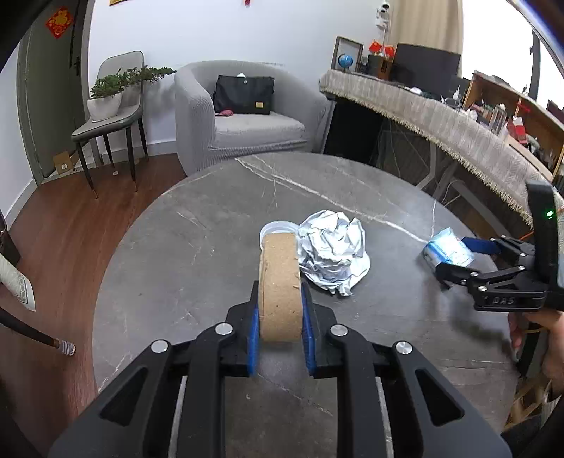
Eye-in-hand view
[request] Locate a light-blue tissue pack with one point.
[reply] 448,250
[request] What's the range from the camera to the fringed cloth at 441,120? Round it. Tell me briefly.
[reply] Roughly 61 cm.
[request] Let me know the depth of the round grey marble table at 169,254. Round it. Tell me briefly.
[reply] Roughly 16 cm from the viewpoint.
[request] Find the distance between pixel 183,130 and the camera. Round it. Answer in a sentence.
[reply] It's roughly 82 cm from the lens.
